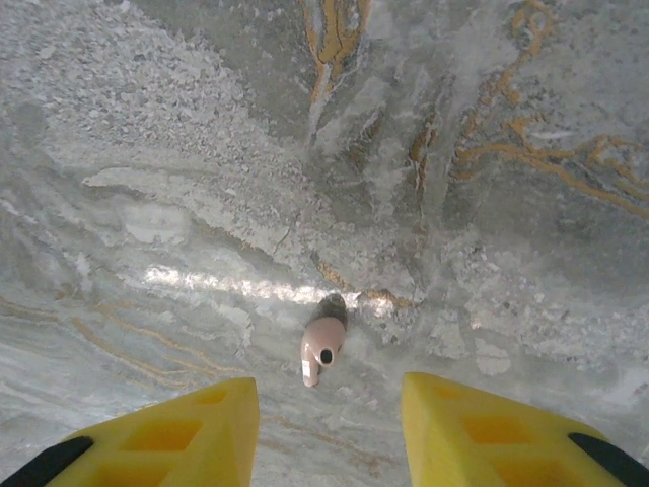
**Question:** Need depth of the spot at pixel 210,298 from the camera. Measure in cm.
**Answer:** Roughly 14.4 cm from the viewpoint.

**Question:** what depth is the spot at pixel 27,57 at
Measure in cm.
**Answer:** Roughly 11.9 cm from the viewpoint.

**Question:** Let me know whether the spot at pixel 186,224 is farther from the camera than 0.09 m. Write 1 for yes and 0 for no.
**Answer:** 1

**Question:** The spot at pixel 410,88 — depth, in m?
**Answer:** Maybe 0.107 m.

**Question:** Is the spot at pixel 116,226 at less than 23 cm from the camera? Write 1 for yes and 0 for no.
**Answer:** 1

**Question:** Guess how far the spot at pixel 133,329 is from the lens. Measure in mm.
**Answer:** About 155 mm.

